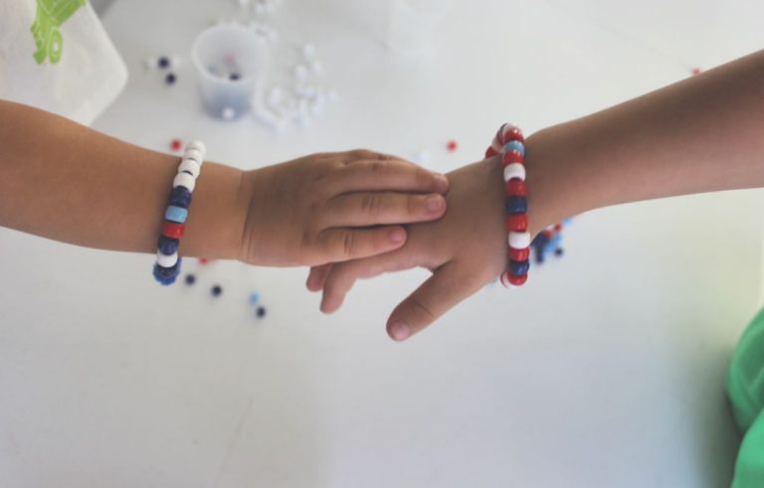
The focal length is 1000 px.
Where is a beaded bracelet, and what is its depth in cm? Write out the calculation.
Location: (513, 201)
Opposite edges: (507, 123), (519, 284)
Size in pixels = √((519 − 507)² + (284 − 123)²) = 161 px
Actual size ≈ 6.3 cm
Distance = focal length × actual size ÷ size in pixels = 1000 × 6.3 ÷ 161 = 39.1 cm
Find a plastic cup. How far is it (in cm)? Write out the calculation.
Location: (228, 69)
Opposite edges: (228, 119), (229, 24)
Size in pixels = √((229 − 228)² + (119 − 24)²) = 95 px
Actual size ≈ 5.0 cm
Distance = focal length × actual size ÷ size in pixels = 1000 × 5.0 ÷ 95 = 52.6 cm
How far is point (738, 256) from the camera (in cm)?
51.9
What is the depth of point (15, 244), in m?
0.48
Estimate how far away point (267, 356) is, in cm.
46.2
